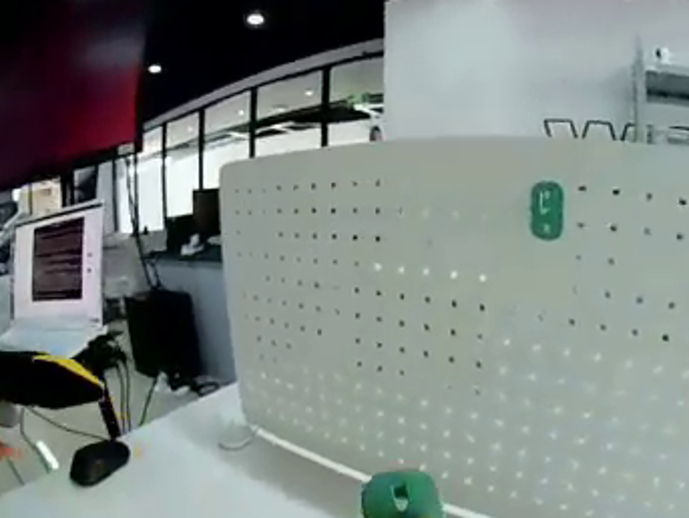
### Camera distance of the spot at (266, 462) in cm? A rough figure will do. Reply in plain English.
Somewhere near 49 cm.

### Looking from the camera, how much further away is the spot at (519, 25) than the spot at (336, 185) in cm? A rough figure will do. Reply in plain English.
Looks like 191 cm.

### how about the spot at (163, 288), is it farther than 100 cm from the camera
Yes or no?
yes

### the camera and the spot at (519, 229) less than 13 cm apart? Yes or no?
no

### please estimate depth for the spot at (308, 125)
Measure in cm. A rough figure will do. Reply in plain English.
416 cm from the camera.

### How far away from the viewer does the spot at (95, 137) sit in cm? A rough figure will do. Reply in plain English.
58 cm.

### Length of the straight line joining the spot at (519, 25) and the spot at (519, 229) in cm? A rough figure will do. Reply in plain English.
Looks like 271 cm.

### How far from the spot at (308, 125) is the spot at (95, 137) in cm? A rough figure will do. Reply in plain English.
About 376 cm, straight-line.

